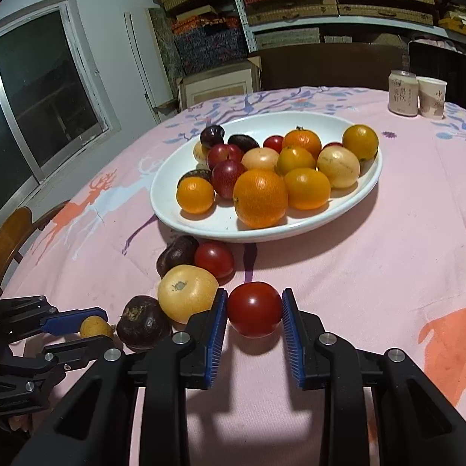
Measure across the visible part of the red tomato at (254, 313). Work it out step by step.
Physical size ≈ 3.1 cm
Endpoints: (254, 281), (254, 338)
Apparent size = 338 − 281 = 57 px
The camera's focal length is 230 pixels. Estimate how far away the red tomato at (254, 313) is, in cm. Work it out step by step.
Distance = focal length × physical size ÷ apparent size = 230 × 3.1 ÷ 57 = 12.5 cm
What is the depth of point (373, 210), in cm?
19.2
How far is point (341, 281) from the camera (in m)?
0.152
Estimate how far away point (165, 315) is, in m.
0.148
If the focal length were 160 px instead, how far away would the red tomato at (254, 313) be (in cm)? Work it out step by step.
Distance = focal length × physical size ÷ apparent size = 160 × 3.1 ÷ 57 = 8.7 cm
